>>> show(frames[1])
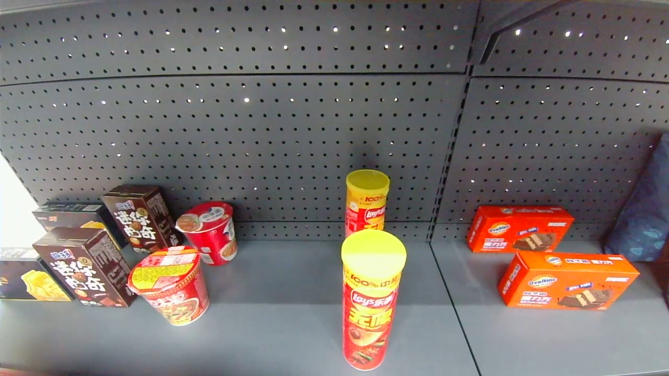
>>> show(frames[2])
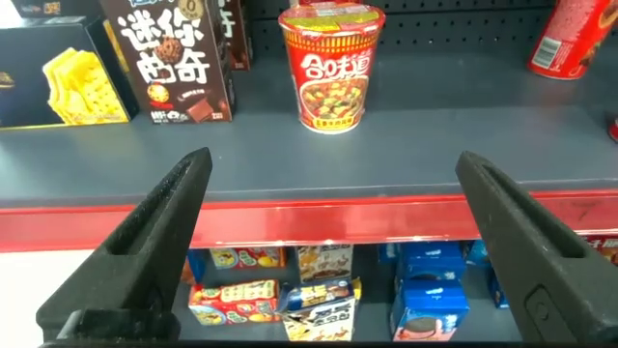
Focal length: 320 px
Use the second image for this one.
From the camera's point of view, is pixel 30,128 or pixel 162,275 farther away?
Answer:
Looks like pixel 30,128.
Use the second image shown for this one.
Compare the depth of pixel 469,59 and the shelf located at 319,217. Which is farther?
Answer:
My answer is pixel 469,59.
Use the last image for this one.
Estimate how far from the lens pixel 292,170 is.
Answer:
It's 28.4 cm away.
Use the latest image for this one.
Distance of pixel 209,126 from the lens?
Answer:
That's 33.8 cm.
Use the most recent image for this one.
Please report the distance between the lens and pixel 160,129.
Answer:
About 33.6 cm from the camera.
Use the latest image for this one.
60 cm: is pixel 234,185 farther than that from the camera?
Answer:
nope
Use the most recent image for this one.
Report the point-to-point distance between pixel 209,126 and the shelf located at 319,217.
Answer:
Roughly 16.3 cm in a straight line.
